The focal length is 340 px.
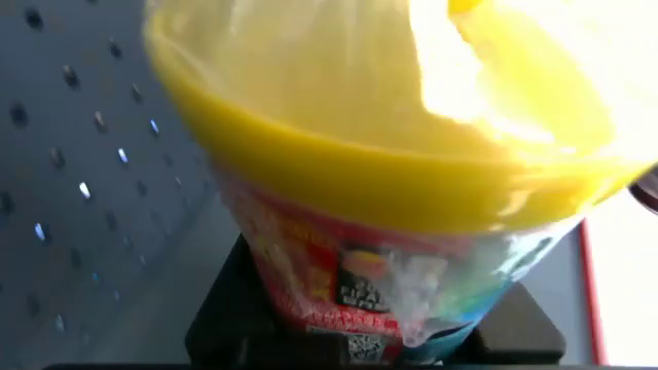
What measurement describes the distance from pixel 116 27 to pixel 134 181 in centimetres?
9.0

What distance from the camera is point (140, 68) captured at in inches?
7.67

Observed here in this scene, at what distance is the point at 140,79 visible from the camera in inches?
7.77

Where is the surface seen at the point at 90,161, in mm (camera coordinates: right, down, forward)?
(-128, -17, 180)

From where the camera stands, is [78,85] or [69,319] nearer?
[78,85]

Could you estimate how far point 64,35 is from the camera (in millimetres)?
150

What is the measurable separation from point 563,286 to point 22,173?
1.037 feet

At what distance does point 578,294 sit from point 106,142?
310mm

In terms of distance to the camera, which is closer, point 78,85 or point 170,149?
point 78,85

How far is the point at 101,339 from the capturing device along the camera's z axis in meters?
0.207

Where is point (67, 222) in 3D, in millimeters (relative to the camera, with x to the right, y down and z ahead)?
(-137, 16, 176)

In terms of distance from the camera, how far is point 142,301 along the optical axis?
0.728ft

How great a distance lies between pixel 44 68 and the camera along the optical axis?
0.480ft

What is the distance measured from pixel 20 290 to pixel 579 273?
0.333 metres

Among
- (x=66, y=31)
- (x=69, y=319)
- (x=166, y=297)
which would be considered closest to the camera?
(x=66, y=31)

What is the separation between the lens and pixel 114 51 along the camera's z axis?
0.580 ft

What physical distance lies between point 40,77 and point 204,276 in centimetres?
14.4

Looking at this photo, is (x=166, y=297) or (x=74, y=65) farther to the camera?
(x=166, y=297)

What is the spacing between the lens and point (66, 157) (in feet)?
0.545

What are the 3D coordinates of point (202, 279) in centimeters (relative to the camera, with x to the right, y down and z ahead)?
(-8.7, 5.9, 23.1)

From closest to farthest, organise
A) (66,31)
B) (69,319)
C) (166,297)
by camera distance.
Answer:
(66,31), (69,319), (166,297)

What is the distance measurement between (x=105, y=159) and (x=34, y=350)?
10.6cm

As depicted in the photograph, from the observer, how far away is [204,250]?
245mm
